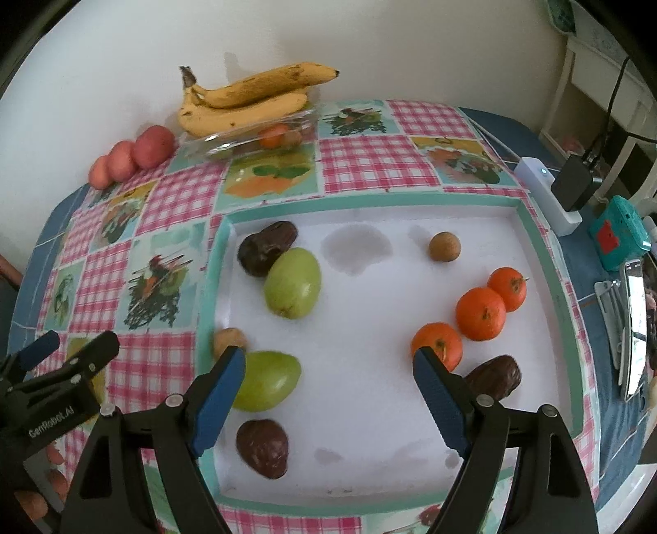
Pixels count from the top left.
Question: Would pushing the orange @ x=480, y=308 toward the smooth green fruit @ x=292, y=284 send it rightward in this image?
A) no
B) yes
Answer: A

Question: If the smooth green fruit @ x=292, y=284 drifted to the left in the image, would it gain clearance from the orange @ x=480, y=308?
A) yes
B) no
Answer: A

